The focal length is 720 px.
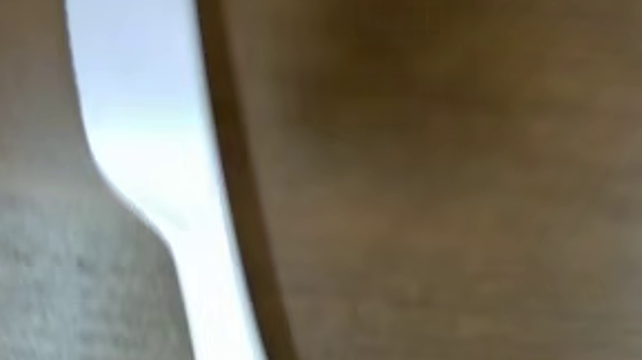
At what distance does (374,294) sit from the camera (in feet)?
0.44

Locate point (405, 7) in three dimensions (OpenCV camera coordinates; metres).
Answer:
(0.013, -0.026, 0.111)

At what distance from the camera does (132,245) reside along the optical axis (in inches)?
5.48

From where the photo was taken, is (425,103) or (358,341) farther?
(358,341)

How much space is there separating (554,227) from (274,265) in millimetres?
51

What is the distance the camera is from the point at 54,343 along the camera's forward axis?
0.504ft

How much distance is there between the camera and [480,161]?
0.394ft

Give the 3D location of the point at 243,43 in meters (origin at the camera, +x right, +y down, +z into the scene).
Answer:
(-0.012, -0.021, 0.118)

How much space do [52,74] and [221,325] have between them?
0.06 m

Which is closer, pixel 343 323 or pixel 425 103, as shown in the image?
pixel 425 103

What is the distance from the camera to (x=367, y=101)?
0.12 metres

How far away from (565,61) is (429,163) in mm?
27

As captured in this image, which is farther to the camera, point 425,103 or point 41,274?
point 41,274

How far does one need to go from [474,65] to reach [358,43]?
1.8 cm

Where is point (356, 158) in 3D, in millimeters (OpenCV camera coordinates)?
(6, -3, 123)

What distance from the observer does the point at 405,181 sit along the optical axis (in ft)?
0.41

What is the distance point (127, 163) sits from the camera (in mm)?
129

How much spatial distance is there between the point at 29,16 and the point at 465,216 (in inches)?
3.13

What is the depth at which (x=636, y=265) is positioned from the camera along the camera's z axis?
0.12 m

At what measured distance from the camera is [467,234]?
4.99 inches
